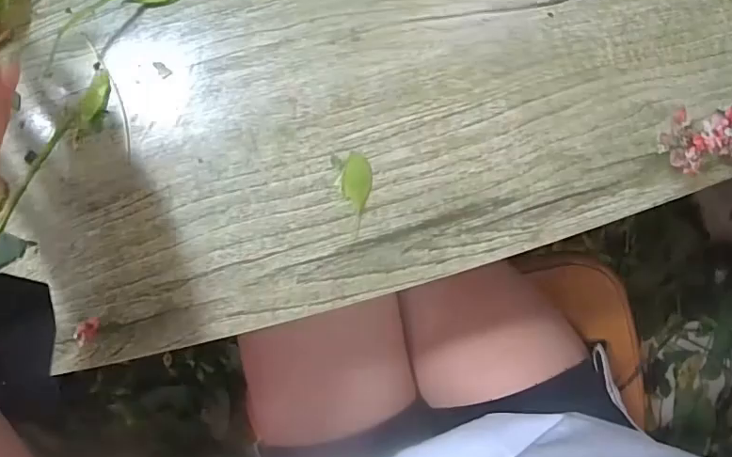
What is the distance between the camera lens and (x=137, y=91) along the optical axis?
0.281m

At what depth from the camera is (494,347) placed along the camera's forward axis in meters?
0.456

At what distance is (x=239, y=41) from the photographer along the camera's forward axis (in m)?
0.280

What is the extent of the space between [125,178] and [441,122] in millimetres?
164

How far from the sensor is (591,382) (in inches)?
18.45

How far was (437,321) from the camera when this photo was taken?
45.8 cm

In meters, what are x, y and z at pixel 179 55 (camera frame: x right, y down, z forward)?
(-0.097, -0.089, 0.280)

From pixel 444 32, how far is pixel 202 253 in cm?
16.5

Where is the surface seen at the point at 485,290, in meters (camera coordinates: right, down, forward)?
(0.099, 0.052, 0.471)

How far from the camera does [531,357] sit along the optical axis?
0.455 m

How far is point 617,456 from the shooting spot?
30.8 cm

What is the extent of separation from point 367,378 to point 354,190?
21.3 centimetres

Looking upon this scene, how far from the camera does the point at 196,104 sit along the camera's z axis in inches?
11.04

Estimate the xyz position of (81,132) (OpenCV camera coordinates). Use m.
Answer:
(-0.153, -0.049, 0.280)

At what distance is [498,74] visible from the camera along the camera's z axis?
0.909 ft

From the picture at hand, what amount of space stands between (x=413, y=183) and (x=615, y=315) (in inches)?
16.55
